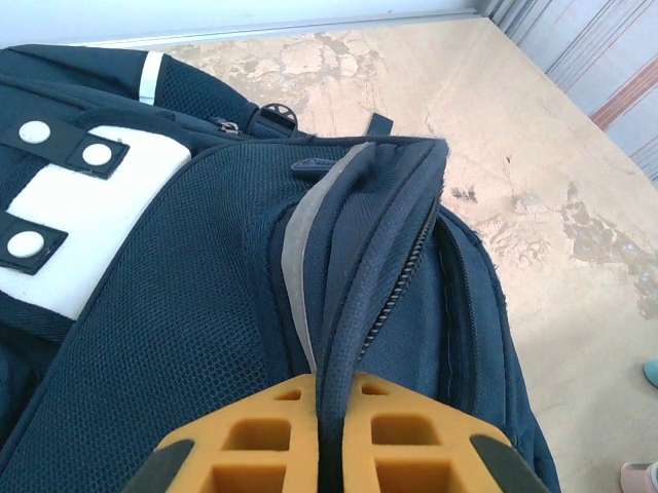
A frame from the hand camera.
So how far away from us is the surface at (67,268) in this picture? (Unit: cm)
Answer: Roughly 17.3 cm.
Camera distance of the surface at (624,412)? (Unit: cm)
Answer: Depth: 33.7 cm.
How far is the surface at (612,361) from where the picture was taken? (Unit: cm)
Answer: The depth is 36.2 cm.
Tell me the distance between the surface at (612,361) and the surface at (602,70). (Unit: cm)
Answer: Around 46.9 cm.
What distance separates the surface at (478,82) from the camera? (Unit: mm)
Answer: Around 539 mm.
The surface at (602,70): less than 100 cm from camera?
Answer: Yep.
